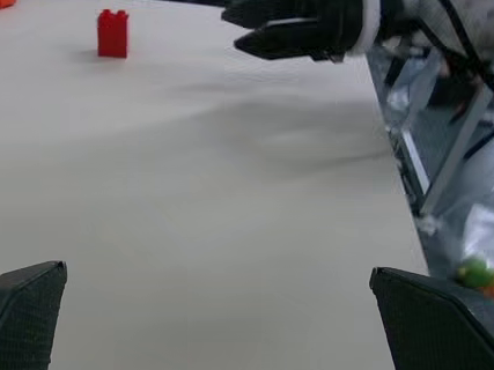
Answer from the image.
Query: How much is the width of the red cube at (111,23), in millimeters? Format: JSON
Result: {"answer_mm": 29}
